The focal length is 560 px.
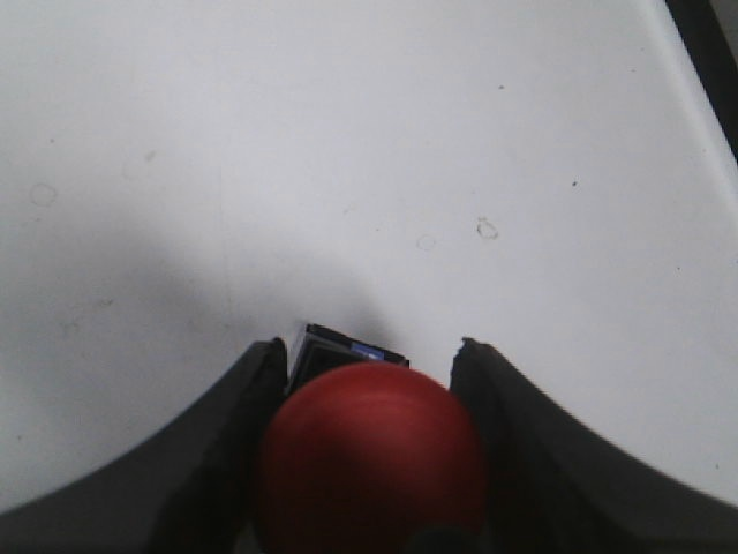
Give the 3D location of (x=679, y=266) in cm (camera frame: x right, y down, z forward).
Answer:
(12.3, 0.6, 22.6)

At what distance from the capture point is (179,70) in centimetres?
14.6

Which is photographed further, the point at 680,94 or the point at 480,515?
the point at 680,94

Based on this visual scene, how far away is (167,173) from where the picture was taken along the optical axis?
14.6 centimetres

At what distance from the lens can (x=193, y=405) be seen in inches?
3.72

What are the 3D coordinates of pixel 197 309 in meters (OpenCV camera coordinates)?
(-0.046, 0.015, 0.150)

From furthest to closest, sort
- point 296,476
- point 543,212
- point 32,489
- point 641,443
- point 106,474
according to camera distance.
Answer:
point 641,443 > point 543,212 > point 32,489 > point 296,476 > point 106,474

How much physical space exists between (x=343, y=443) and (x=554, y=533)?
35mm

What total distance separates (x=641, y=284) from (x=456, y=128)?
0.099 meters

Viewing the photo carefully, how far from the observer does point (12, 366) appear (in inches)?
5.24

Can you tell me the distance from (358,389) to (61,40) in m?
0.109

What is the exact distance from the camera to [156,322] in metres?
0.146

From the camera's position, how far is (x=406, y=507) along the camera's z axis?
3.67 inches

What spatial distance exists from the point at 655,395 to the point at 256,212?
17.1 centimetres

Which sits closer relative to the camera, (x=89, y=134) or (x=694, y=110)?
(x=89, y=134)

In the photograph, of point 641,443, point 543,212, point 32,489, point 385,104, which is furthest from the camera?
point 641,443

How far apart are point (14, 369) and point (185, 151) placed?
0.215ft

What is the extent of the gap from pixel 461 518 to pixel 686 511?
39 mm

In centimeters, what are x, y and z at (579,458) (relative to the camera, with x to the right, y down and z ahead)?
(2.8, 2.8, 7.7)

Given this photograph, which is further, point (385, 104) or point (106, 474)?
point (385, 104)

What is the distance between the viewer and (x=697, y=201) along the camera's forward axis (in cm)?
22.9

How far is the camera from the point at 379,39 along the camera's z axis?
0.169 m

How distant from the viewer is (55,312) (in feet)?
0.448
